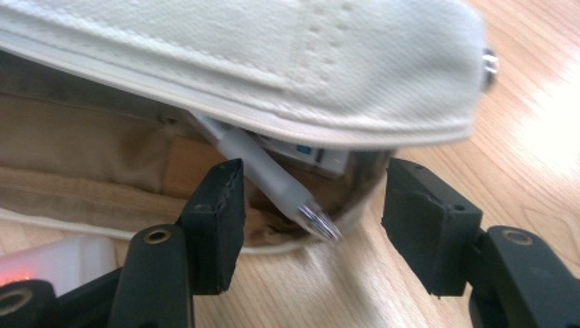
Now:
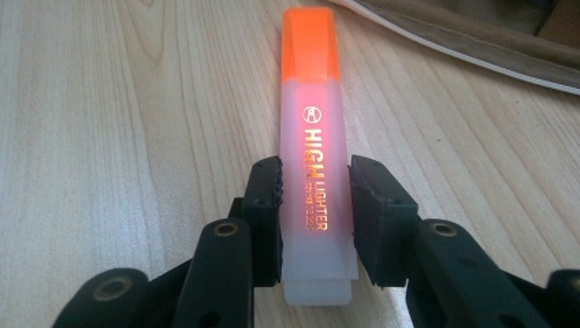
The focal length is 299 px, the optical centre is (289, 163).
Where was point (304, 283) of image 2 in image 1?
out of view
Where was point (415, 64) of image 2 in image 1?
[47, 242]
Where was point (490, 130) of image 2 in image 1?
hidden
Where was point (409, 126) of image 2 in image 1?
out of view
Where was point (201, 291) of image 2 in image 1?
on the gripper
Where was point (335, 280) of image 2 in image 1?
out of view
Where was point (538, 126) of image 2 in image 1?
hidden
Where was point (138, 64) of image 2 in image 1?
out of view
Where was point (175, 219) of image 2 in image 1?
out of view
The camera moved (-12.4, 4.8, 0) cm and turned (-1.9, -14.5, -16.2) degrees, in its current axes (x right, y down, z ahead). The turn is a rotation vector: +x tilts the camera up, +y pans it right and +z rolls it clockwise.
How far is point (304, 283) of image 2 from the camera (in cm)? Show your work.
Match in image 1: out of view, so can't triangulate
Estimated depth ~ 7.9 cm
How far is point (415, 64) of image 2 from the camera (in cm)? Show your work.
Match in image 1: (47, 242)
Lens distortion: small
Without the rotation = (47, 242) rotated by (1.9, 14.5, 16.2) degrees = (144, 171)
Parallax in x = 144 - 415 = -271 px
Pixels from centre = 144 - 289 = -145 px
Depth = (focal length * move right - pixels from centre * move ahead) / parallax = (299 * (-12.4) - (-145) * 0) / (-271) = (-3707.6 - 0) / (-271) = -3707.6 / (-271) = 13.7 cm
